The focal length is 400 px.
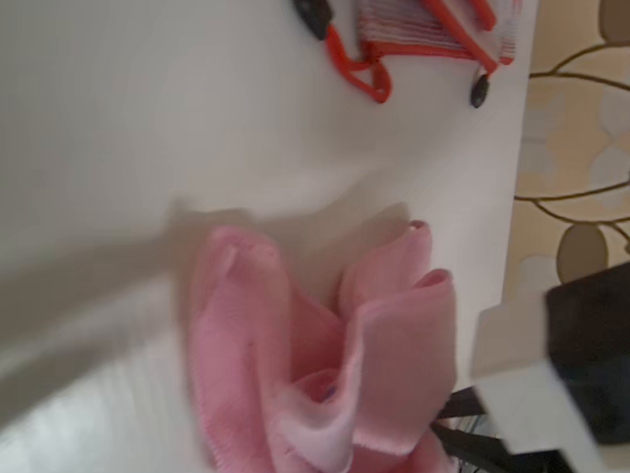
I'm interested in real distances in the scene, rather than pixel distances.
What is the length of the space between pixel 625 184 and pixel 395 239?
1.328 feet

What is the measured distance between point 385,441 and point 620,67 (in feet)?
1.633

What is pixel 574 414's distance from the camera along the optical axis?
92mm

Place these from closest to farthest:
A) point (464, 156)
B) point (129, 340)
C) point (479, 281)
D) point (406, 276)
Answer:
1. point (129, 340)
2. point (406, 276)
3. point (464, 156)
4. point (479, 281)

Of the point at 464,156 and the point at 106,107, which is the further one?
the point at 464,156

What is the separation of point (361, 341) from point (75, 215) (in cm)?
9.7

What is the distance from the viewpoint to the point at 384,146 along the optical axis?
0.691ft

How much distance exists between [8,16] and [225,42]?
5.5 centimetres

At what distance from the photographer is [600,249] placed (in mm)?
502

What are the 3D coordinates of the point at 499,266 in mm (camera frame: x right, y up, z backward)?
(219, -34, -465)

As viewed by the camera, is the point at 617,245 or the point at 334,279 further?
the point at 617,245

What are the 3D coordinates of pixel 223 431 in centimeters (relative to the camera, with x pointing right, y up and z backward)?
(-3.2, -6.4, -13.3)

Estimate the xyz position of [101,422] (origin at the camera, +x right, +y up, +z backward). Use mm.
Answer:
(-60, -49, -108)

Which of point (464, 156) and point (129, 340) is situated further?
point (464, 156)

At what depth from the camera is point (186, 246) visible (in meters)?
0.123

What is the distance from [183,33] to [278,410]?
0.109m

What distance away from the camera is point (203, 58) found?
11.9 cm

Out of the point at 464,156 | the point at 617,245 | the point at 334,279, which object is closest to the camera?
the point at 334,279

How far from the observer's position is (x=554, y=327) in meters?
0.097

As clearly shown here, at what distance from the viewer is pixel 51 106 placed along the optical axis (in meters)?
0.091

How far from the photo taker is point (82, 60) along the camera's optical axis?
0.095 meters

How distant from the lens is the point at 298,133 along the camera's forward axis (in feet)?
0.512
